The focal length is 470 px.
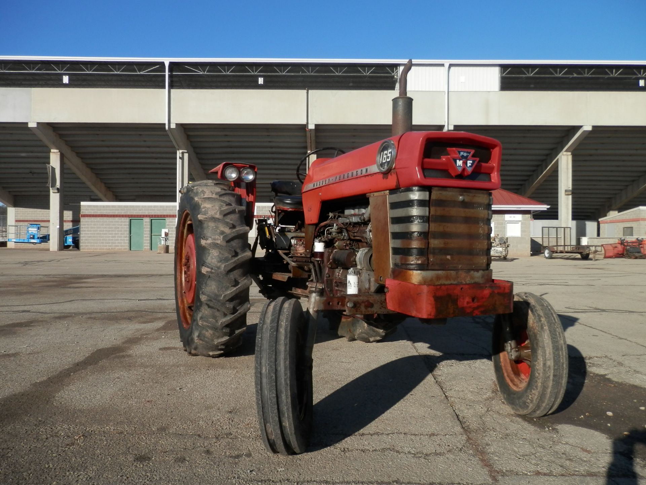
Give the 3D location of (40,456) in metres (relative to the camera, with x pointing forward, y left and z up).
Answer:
(2.24, 1.34, -1.01)

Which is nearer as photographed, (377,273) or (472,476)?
(472,476)

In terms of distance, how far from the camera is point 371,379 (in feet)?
11.3

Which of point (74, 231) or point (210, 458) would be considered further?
point (74, 231)

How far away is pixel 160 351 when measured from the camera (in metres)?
4.09

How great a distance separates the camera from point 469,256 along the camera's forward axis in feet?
8.89

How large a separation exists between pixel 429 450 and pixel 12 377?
291cm

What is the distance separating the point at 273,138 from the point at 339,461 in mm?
21221

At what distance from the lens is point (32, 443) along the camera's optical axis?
2371 mm

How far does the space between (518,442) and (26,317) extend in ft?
17.6

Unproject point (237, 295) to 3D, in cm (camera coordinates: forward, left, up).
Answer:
(341, 62, -38)

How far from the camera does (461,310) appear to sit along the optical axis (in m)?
2.51

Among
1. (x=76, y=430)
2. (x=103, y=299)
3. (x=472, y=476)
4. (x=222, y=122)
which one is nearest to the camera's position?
(x=472, y=476)

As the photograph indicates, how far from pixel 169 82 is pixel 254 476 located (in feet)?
70.9

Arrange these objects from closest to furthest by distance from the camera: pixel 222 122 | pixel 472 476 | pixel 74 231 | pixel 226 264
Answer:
pixel 472 476, pixel 226 264, pixel 222 122, pixel 74 231

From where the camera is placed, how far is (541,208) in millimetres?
22484

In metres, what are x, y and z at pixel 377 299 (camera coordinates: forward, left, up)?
(2.70, -0.31, -0.33)

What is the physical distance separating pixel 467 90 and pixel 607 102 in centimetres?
645

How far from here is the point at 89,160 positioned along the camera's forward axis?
2470cm

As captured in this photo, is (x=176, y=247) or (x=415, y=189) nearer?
(x=415, y=189)

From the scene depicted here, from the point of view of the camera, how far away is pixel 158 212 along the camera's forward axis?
2359cm

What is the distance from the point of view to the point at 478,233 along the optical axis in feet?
9.04

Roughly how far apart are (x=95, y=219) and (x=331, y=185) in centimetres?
2267
